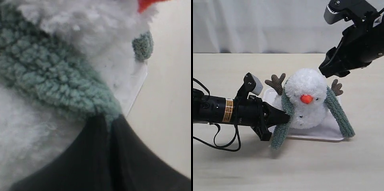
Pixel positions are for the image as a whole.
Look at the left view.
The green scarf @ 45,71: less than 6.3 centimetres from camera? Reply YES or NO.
NO
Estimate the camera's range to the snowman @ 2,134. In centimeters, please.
10.6
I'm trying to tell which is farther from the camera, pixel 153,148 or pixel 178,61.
pixel 178,61
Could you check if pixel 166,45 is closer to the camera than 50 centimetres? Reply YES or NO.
YES
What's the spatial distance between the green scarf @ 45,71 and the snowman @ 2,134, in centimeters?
3.2
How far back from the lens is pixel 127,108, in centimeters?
24.0
